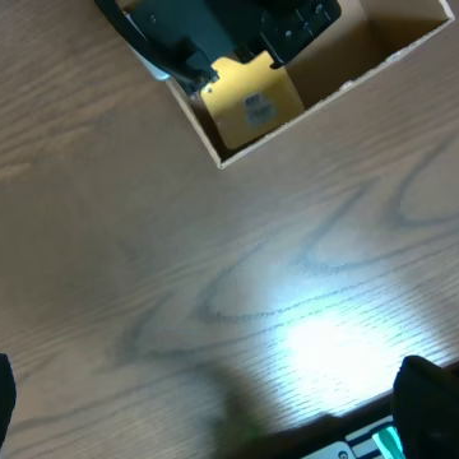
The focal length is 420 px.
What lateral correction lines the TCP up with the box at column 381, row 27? Approximately 6.4 in to the right.
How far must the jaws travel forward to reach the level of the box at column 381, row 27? Still 13.3 in.
